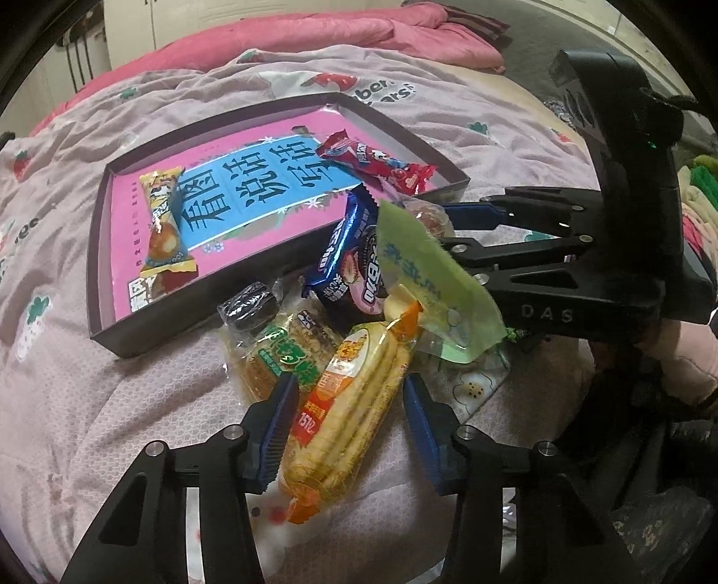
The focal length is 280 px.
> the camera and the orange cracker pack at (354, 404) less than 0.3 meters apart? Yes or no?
Yes
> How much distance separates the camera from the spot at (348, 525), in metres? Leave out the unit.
0.110
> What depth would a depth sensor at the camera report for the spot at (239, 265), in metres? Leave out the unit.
0.137
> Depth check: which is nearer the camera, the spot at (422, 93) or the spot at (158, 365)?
spot at (158, 365)
